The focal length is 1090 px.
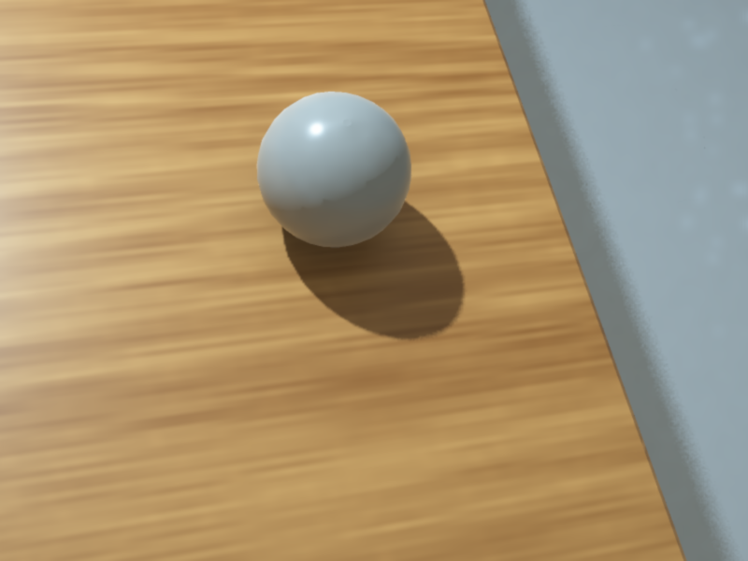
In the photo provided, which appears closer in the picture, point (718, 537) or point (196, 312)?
point (196, 312)

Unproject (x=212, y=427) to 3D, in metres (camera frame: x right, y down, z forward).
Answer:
(-0.042, 0.038, 0.282)

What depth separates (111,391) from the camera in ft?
0.924

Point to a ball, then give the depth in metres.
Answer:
[334,169], 0.281 metres

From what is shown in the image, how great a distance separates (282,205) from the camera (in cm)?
29.0

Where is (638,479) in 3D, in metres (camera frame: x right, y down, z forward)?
(0.072, 0.054, 0.297)

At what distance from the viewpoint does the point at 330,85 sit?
34.5 centimetres

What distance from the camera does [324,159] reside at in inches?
11.07

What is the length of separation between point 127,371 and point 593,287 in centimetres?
89.1

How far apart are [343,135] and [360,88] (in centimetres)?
6.8

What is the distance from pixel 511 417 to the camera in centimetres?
29.9

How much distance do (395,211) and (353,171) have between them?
2.1 cm

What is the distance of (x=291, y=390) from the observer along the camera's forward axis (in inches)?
11.46

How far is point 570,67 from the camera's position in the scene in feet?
4.179

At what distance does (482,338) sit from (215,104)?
0.108 meters

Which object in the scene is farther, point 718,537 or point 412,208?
point 718,537

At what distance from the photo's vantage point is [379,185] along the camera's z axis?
28.6cm

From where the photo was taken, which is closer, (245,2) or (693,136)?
(245,2)
